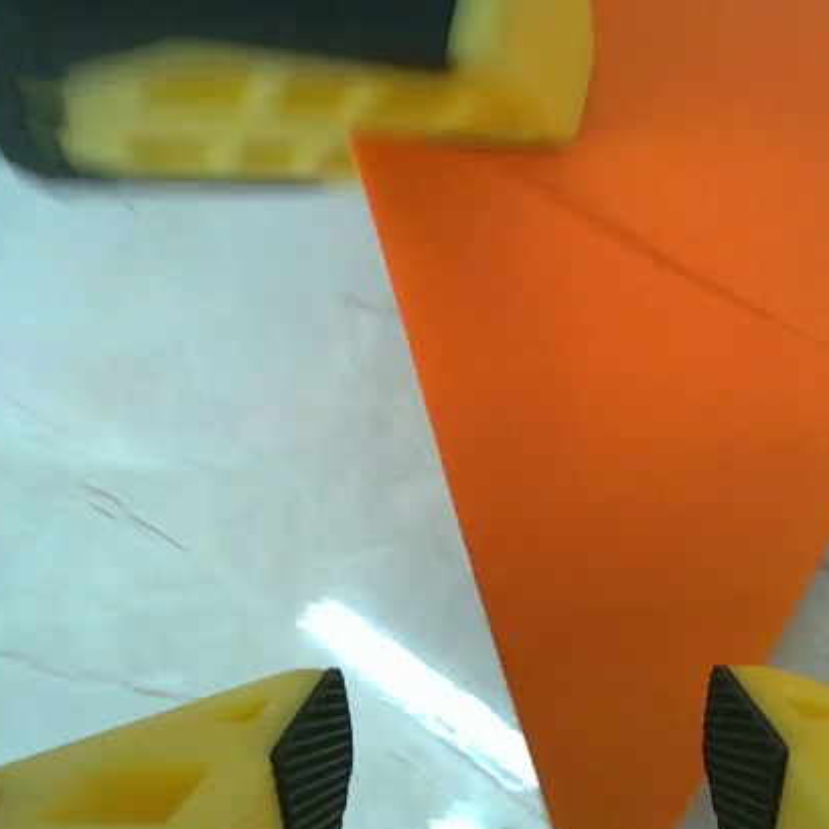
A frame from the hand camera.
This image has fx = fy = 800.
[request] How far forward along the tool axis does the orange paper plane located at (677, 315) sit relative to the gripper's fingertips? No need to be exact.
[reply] 4 cm
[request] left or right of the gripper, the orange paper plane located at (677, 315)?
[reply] right
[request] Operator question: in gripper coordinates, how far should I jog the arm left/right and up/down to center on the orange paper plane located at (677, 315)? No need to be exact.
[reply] right 2 cm, up 3 cm
